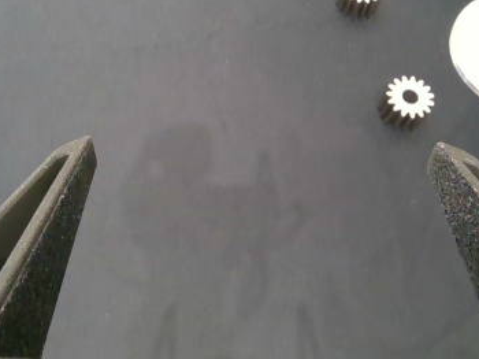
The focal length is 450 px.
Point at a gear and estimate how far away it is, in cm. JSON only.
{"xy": [407, 104], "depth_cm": 38.9}
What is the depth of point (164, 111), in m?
0.41
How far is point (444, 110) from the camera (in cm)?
41.6
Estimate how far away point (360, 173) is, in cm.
39.4
